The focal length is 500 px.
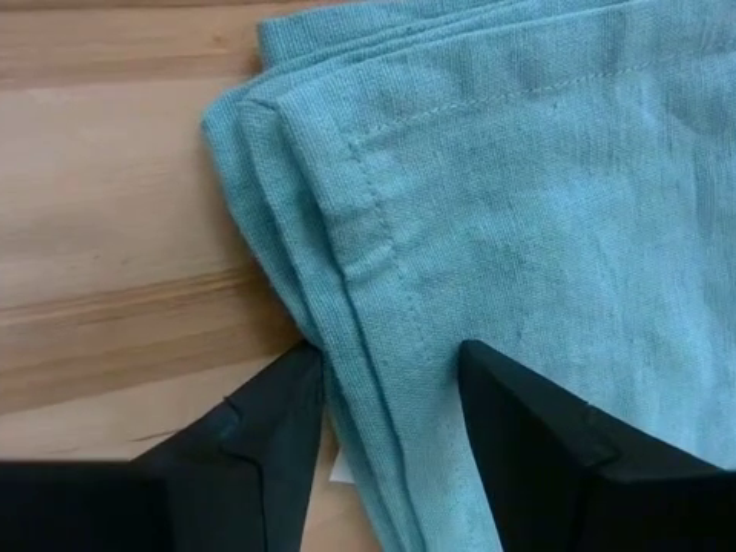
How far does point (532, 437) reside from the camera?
2.87 inches

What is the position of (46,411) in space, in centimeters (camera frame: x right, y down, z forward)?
(-4.6, 1.9, 6.9)

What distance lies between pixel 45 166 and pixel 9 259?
0.046ft

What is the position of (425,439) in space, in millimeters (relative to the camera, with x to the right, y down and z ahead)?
(12, 35, 107)

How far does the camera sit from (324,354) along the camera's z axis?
94mm

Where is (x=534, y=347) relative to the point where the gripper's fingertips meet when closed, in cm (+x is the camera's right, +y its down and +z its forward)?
(3.1, -0.4, 0.4)

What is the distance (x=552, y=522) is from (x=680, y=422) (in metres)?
0.08

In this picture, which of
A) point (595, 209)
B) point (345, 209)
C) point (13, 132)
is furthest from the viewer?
point (595, 209)

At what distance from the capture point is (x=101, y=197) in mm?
69

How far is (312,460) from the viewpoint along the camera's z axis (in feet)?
0.29

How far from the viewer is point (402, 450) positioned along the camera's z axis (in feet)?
0.34

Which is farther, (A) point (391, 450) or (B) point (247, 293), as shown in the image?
(A) point (391, 450)

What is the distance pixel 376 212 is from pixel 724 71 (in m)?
0.09

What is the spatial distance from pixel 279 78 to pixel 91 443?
0.06m

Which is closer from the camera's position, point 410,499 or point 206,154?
point 206,154

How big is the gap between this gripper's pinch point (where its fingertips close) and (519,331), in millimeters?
28

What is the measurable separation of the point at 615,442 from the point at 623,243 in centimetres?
6.5

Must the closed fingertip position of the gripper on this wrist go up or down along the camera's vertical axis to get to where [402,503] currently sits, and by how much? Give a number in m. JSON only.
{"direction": "down", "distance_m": 0.029}

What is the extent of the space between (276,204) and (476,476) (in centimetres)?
7.8

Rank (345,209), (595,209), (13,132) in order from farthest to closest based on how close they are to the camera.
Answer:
(595,209) > (345,209) > (13,132)

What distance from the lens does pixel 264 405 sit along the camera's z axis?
0.235 feet

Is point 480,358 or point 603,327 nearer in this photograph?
point 480,358

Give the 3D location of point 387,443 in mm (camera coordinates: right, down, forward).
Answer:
(4, 35, 103)

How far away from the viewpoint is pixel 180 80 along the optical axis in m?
0.07

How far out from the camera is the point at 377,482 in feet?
0.34

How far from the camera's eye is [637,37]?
0.341 feet

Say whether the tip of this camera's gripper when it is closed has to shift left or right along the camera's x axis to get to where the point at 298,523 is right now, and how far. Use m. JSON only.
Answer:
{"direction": "left", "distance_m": 0.018}
